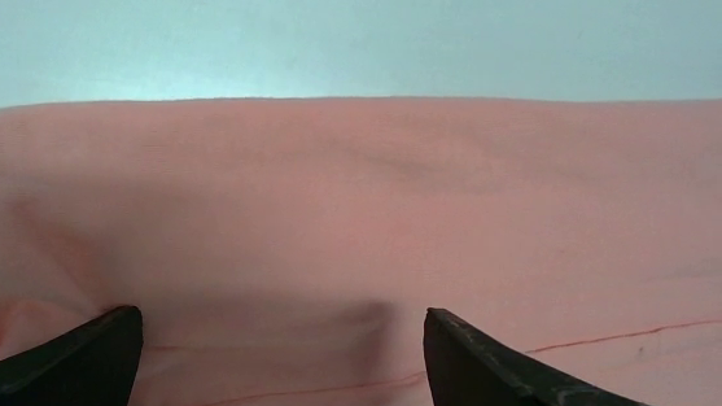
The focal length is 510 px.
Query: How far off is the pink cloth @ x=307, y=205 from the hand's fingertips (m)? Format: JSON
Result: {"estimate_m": 0.036}
